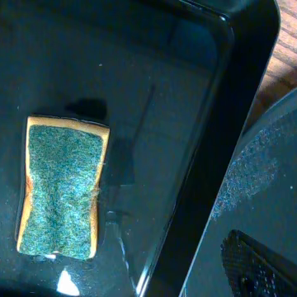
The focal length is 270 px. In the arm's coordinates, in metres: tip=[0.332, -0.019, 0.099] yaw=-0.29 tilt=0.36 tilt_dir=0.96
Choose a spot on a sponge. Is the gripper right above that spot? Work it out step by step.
Sponge: pixel (63, 185)
Where the gripper would land: (95, 185)
Offset right in the image ≈ -0.020 m
Offset up in the image ≈ 0.000 m
Image right, in the arm's axes = (cos(yaw), sin(yaw)) = (cos(-0.29), sin(-0.29)) = (0.958, -0.286)
Image up, in the arm's axes = (-sin(yaw), cos(yaw)) = (0.286, 0.958)
Move = offset right · image right + offset up · image up = -0.020 · (0.958, -0.286) + 0.000 · (0.286, 0.958) = (-0.019, 0.006) m
Goal = tip + move = (0.332, -0.019) + (-0.019, 0.006) = (0.313, -0.013) m
Distance to move = √((-0.019)² + 0.006²) = 0.01992 m
Lined up (within 0.02 m)? 0.01992 < 0.02, so yes
